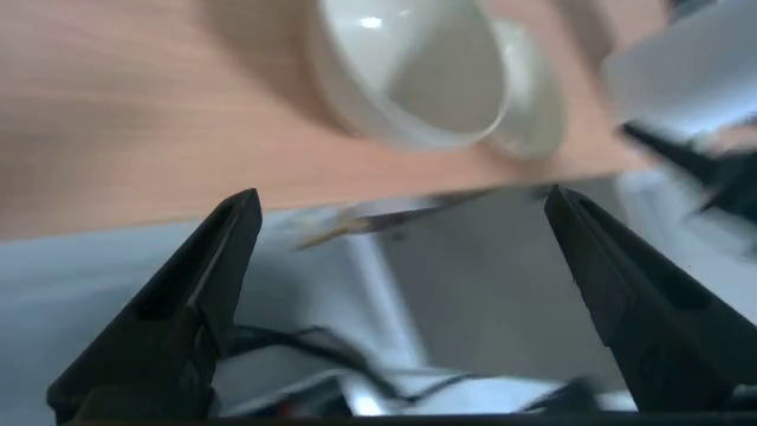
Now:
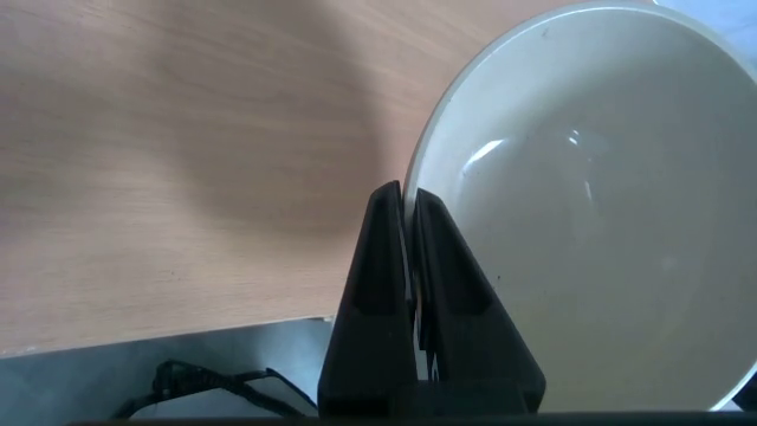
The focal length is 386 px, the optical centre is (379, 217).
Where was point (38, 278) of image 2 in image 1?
[166, 167]
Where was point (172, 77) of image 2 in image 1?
[218, 32]
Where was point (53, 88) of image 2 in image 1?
[148, 47]
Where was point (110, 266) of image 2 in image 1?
[206, 160]
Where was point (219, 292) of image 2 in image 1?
[278, 178]
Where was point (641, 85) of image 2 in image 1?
out of view
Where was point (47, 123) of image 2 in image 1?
[150, 70]
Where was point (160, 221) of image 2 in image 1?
[230, 131]
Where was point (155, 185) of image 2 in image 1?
[222, 107]
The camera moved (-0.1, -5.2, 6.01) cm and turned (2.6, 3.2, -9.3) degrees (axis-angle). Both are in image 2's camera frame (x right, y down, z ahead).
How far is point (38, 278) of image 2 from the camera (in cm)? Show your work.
Same point in image 1: (166, 167)
Lens distortion: small
Corrected for the turn = (166, 167) rotated by (-2.6, -3.2, 9.3) degrees = (149, 147)
Parallax in y = 147 - 278 = -131 px
Pixels from centre = 147 - 217 = -70 px
Depth = (focal length · move down - pixels from centre · move ahead) / parallax = (386 · (-5.2) - (-70) · 6.01) / (-131) = (-2007.2 - (-420.7)) / (-131) = -1586.5 / (-131) = 12.1 cm
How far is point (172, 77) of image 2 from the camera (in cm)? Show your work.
Same point in image 1: (218, 32)
Lens distortion: small
Corrected for the turn = (218, 32) rotated by (-2.6, -3.2, 9.3) degrees = (227, 24)
Parallax in x = 227 - 172 = 55 px
Pixels from centre = 227 - 379 = -152 px
Depth = (focal length · move right - pixels from centre · move ahead) / parallax = (386 · (-0.1) - (-152) · 6.01) / 55 = (-38.6 - (-913.52)) / 55 = 874.92 / 55 = 15.9 cm
